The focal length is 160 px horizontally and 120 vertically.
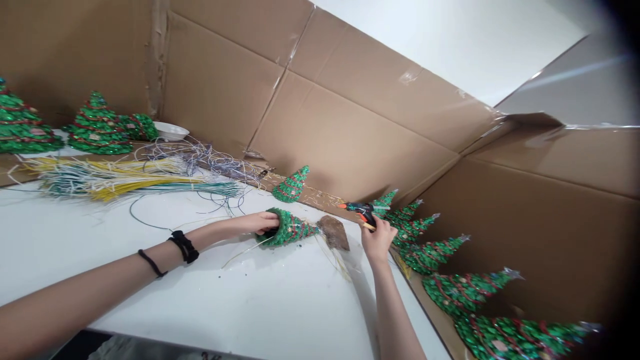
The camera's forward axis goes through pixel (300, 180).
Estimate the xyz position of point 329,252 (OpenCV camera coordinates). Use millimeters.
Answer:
(75, 246, 407)

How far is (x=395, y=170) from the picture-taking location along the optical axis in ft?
2.160

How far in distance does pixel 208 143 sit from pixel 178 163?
0.174 metres

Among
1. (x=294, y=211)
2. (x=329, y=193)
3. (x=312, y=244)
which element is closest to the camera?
(x=312, y=244)

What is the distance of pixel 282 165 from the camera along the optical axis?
68.8 centimetres

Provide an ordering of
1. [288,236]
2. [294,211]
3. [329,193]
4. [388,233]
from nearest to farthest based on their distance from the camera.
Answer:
[288,236], [388,233], [294,211], [329,193]

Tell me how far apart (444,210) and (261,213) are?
2.994 feet

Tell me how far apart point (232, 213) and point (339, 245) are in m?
0.308

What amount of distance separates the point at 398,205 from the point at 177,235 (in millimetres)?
857

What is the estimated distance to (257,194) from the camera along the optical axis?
0.519 m

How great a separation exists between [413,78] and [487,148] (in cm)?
44.3

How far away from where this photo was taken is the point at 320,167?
0.677 m

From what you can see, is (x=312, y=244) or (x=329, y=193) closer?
(x=312, y=244)

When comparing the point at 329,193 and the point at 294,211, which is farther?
the point at 329,193

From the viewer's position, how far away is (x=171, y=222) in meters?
0.303

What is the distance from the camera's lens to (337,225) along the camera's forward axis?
53.0 centimetres

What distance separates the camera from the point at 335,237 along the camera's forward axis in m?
0.462

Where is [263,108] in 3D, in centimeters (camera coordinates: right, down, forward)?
(-12.9, -32.9, 55.0)

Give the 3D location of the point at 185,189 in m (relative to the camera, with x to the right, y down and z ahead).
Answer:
(-0.286, 0.030, 0.395)

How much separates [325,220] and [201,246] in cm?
37.0

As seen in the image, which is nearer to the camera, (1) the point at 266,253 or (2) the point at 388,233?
(1) the point at 266,253

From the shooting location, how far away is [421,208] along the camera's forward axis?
0.785m

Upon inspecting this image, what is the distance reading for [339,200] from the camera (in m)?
0.729
